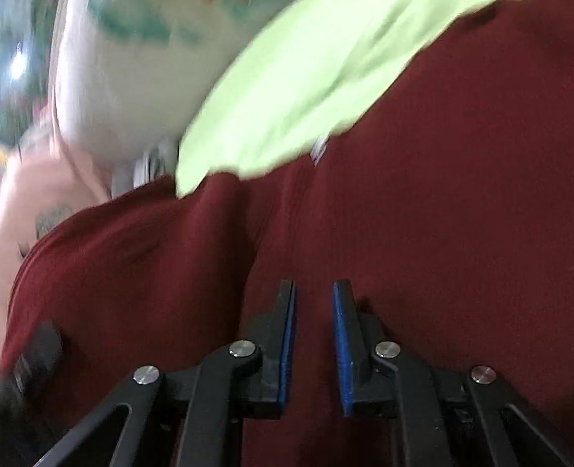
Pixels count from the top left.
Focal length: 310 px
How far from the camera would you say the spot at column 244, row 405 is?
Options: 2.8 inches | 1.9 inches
2.8 inches
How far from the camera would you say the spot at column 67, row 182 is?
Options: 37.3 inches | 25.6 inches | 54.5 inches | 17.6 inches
25.6 inches
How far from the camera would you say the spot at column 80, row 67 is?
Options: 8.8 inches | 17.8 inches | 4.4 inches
17.8 inches
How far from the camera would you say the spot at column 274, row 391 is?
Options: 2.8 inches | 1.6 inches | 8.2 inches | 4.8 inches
2.8 inches
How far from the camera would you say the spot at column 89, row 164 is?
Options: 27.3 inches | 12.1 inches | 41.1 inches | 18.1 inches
27.3 inches
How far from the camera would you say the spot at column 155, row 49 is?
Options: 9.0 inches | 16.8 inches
16.8 inches
